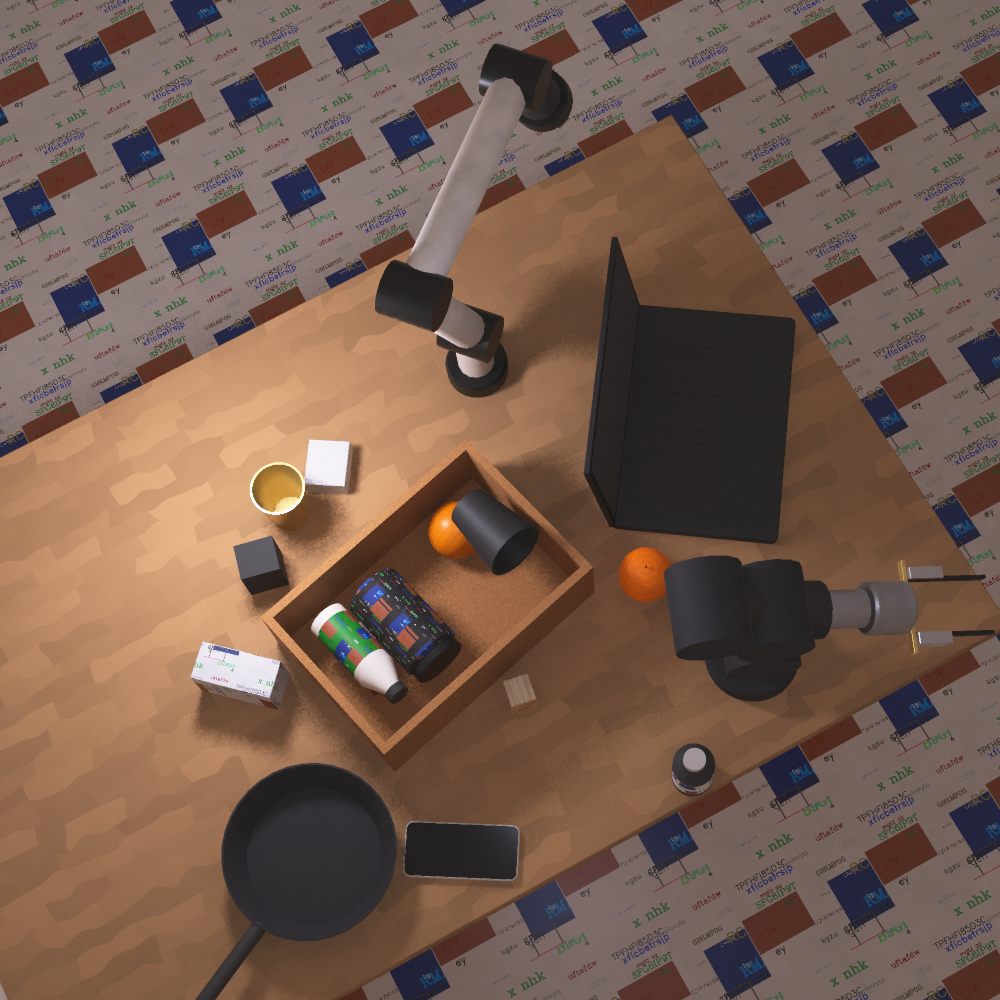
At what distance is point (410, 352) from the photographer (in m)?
2.81

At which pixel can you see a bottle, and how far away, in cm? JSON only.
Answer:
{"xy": [693, 769], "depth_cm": 245.6}

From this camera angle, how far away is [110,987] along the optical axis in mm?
2528

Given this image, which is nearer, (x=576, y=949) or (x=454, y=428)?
(x=454, y=428)

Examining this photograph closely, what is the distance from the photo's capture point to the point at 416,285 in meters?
2.28

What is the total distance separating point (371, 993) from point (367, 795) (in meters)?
0.67

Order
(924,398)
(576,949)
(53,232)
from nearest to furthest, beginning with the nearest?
(576,949) → (924,398) → (53,232)

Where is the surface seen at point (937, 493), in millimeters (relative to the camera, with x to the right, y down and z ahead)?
(775, -12, 3313)

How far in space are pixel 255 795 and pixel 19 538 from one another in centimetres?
54.2

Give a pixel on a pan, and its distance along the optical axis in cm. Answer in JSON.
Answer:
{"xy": [304, 858], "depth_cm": 256.4}

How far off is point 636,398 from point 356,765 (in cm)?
67.1

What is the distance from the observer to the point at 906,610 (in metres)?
2.42

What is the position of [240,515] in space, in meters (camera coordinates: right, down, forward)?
(-0.380, 0.023, 2.740)

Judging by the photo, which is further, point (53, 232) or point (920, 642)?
point (53, 232)

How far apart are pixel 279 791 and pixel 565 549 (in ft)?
1.70

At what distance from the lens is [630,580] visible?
2.60 metres

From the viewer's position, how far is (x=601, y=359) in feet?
8.33

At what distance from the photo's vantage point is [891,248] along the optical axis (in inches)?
136.86

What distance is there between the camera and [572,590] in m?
2.57
